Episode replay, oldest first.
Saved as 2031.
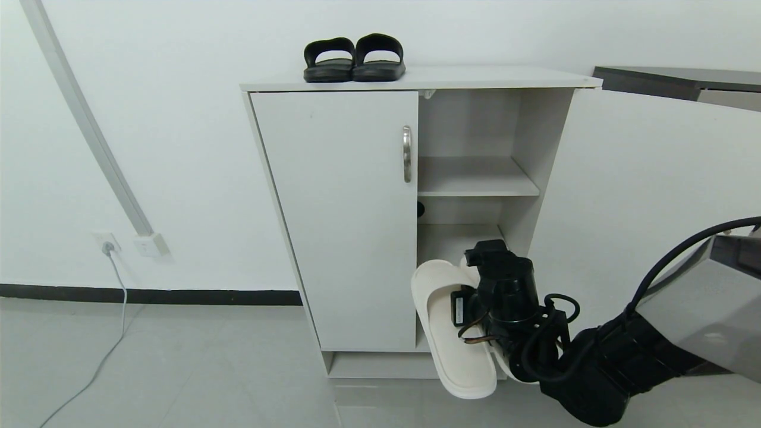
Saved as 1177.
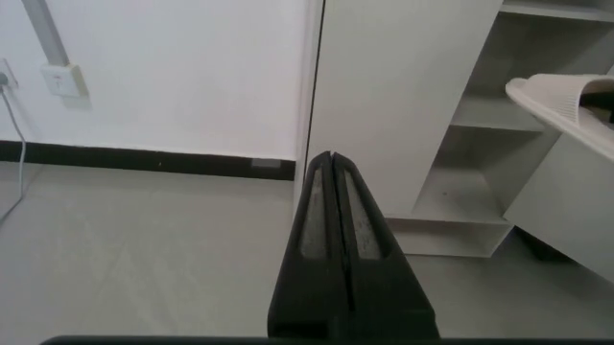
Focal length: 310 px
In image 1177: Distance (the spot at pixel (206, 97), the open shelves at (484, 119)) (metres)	0.562
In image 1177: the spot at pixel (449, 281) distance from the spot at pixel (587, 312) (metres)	0.295
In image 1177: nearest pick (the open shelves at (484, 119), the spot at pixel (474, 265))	open shelves at (484, 119)
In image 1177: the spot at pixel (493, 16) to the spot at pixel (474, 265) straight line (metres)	0.537
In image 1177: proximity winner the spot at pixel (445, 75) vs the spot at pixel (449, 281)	spot at pixel (445, 75)
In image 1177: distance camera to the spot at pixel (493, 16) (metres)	0.392
